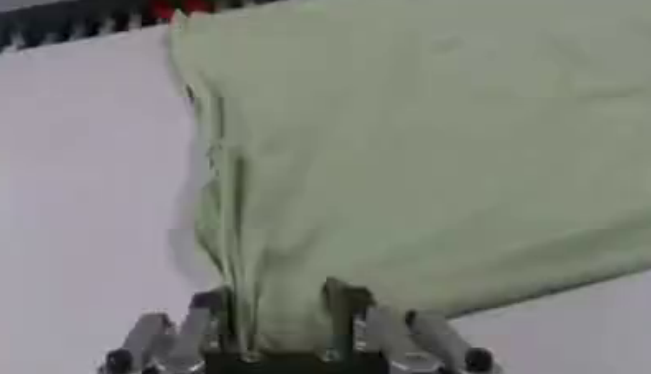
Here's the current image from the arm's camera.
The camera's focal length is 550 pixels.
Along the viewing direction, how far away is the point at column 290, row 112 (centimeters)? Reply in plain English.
I'd estimate 38.9 cm.

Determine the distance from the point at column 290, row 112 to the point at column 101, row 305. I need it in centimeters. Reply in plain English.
19.7 cm

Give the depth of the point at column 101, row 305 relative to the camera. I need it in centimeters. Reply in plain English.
24.7 cm or so.

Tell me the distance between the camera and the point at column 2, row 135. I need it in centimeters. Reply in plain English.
About 38.8 cm.

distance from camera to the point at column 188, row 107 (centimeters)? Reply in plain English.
I'd say 40.7 cm.

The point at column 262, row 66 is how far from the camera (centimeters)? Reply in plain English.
It's about 45.7 cm away.

